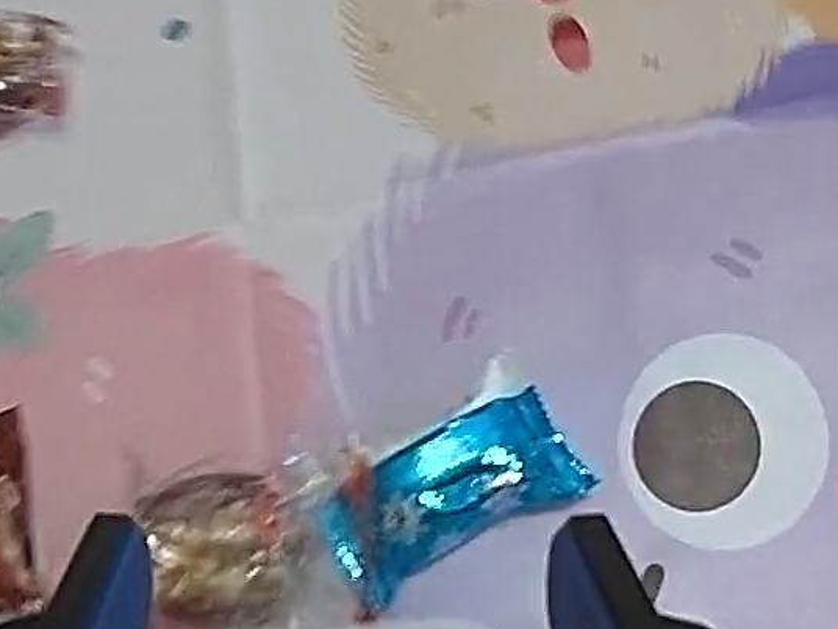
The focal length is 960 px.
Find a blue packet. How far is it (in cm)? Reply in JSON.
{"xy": [447, 479], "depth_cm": 26.8}
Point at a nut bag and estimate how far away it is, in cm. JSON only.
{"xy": [213, 542], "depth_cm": 26.7}
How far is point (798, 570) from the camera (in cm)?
25.3
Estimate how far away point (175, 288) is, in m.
0.337
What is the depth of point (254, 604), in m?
0.272
